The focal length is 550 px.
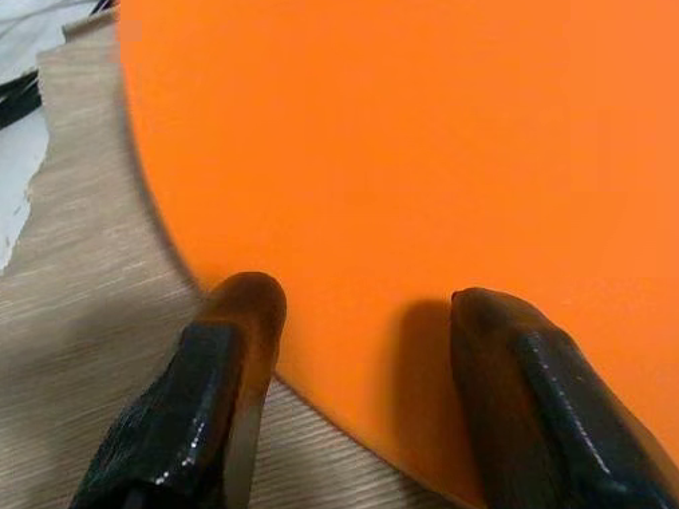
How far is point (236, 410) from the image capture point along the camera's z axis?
6.5 centimetres

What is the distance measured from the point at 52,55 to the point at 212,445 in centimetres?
23.4

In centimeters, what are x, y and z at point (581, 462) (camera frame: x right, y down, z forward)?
(2.6, 2.3, 6.0)

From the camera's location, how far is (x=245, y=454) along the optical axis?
0.071 m

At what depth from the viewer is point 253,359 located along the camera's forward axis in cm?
7.4

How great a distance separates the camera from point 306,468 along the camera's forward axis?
9.1 cm

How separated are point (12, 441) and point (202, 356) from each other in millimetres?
72

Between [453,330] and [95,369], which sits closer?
[453,330]

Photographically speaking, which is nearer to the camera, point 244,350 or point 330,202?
point 244,350

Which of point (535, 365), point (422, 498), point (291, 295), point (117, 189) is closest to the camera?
point (535, 365)

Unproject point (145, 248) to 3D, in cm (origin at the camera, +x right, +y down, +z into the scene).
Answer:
(-4.9, -0.1, 13.5)

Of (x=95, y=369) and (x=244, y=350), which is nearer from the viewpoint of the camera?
(x=244, y=350)

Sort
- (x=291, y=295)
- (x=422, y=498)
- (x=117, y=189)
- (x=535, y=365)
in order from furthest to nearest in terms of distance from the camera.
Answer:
(x=117, y=189), (x=291, y=295), (x=422, y=498), (x=535, y=365)

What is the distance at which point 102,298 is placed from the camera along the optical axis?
13.0 centimetres

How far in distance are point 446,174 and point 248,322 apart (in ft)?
0.206

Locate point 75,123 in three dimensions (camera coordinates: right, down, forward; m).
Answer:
(-0.100, -0.049, 0.202)

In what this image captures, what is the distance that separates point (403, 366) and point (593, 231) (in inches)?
1.88

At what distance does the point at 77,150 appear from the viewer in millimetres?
188

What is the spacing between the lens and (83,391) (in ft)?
0.378

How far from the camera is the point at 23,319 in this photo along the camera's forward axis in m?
0.137

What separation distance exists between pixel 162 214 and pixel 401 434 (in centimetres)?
7.8

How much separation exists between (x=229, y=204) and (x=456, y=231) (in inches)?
2.03

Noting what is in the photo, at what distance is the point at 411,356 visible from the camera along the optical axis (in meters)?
0.101
